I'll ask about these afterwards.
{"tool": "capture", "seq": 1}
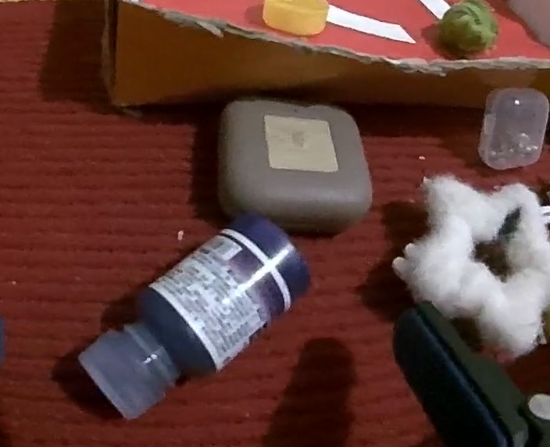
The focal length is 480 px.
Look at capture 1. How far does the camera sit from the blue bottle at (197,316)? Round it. ~4 in
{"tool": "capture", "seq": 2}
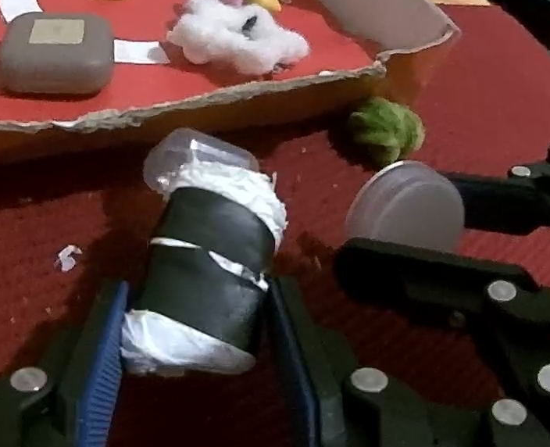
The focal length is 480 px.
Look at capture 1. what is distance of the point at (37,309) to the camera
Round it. ~5 in
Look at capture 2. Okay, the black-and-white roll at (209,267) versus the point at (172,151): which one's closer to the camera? the black-and-white roll at (209,267)
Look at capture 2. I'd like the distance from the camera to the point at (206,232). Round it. ~5 in
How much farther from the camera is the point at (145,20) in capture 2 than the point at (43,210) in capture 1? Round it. 3 in
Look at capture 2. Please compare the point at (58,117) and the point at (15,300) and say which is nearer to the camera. the point at (15,300)
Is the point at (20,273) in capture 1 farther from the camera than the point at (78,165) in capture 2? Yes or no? no
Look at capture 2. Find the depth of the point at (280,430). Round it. ~6 in
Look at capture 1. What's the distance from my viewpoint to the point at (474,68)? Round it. ~6 in
